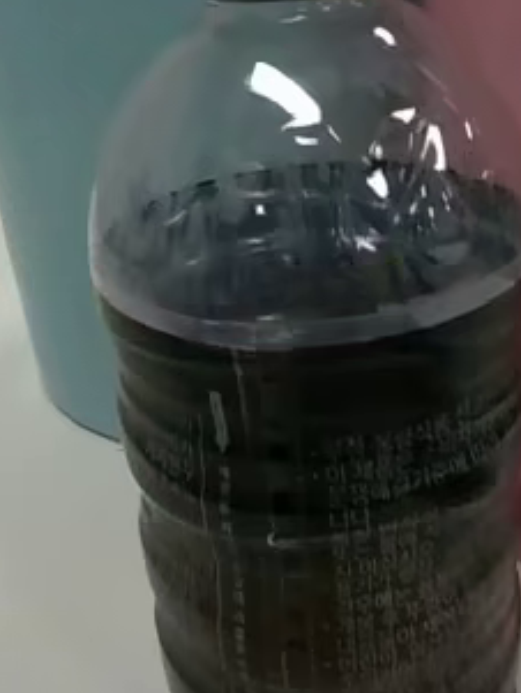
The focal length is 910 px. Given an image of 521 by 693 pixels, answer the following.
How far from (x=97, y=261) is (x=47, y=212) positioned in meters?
0.149

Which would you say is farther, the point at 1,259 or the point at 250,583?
the point at 1,259

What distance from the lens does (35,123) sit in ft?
0.827

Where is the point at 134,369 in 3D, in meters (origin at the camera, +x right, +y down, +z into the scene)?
(-0.018, 0.003, 0.128)

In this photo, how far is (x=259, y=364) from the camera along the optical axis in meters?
0.113

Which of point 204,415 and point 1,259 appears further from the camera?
point 1,259

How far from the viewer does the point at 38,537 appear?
26.4cm

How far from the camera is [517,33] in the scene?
0.581 feet

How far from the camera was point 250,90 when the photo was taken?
11.3cm

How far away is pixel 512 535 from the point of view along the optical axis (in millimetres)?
146

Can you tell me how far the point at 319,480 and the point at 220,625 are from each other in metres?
0.035

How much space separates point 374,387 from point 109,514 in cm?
17.4

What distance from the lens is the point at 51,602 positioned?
241 millimetres

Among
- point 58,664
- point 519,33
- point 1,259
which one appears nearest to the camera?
point 519,33

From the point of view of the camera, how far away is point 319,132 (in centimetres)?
11.1

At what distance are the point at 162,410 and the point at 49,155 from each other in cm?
15.1

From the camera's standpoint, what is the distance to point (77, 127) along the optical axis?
0.245 m

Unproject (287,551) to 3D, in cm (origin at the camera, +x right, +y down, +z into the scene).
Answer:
(0.4, 2.8, 12.7)

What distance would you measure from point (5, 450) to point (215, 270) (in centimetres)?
21.3

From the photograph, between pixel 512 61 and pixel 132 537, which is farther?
pixel 132 537

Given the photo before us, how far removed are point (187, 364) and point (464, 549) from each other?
50mm

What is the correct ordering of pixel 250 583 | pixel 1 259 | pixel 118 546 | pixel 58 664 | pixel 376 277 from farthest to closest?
pixel 1 259 → pixel 118 546 → pixel 58 664 → pixel 250 583 → pixel 376 277

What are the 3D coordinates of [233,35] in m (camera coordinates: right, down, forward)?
(-0.003, -0.040, 0.114)
